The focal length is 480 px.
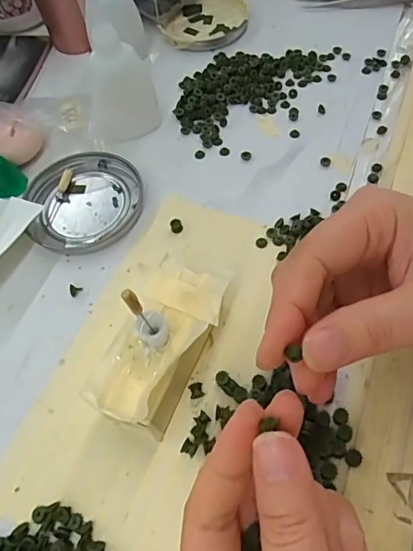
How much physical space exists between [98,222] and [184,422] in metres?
0.142

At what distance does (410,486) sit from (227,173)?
213 millimetres

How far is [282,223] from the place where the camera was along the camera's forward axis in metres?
0.299

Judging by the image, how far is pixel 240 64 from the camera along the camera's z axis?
37.1 cm

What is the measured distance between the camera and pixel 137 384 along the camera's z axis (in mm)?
232

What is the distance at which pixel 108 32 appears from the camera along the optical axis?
0.969 ft

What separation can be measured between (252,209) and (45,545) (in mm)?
208

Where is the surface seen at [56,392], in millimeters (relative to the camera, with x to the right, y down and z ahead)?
(-79, 61, 267)

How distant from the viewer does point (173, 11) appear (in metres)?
0.407

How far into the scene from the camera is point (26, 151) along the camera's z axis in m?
0.337

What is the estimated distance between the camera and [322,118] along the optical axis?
1.122ft

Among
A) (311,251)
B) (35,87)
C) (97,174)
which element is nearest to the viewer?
(311,251)

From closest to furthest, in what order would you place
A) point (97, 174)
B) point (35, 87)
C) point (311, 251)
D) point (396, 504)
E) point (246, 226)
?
point (311, 251) → point (396, 504) → point (246, 226) → point (97, 174) → point (35, 87)

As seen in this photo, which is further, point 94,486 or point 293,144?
point 293,144

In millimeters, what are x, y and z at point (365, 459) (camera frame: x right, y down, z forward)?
(76, 87, 231)

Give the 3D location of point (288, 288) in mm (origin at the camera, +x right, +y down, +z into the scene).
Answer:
(30, 4, 170)

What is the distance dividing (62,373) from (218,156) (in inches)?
6.91

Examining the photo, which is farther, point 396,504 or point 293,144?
point 293,144

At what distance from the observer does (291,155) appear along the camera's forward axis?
32.9 centimetres

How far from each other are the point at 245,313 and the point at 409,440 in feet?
0.346

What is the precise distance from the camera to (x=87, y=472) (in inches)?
9.71

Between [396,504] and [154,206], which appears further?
[154,206]

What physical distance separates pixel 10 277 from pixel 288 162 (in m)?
0.196
